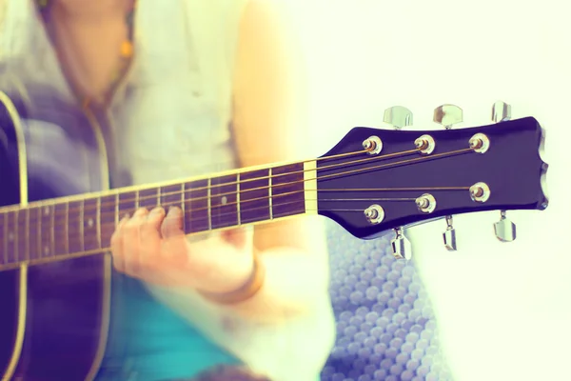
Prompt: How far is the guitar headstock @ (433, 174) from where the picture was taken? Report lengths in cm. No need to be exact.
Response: 87 cm

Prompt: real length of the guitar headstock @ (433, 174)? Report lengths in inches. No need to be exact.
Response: 7 in

